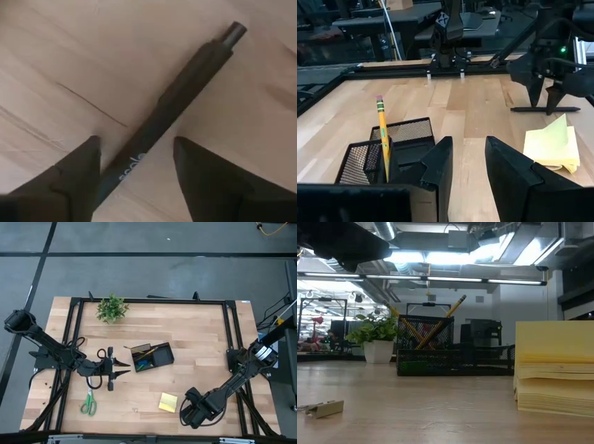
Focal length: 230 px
**move needed by the fingertips to reach the black pen located at (166,114), gripper frame
A) right by 0.9 cm, down by 2.0 cm, back by 1.0 cm B) right by 0.9 cm, up by 2.0 cm, back by 1.0 cm**
B

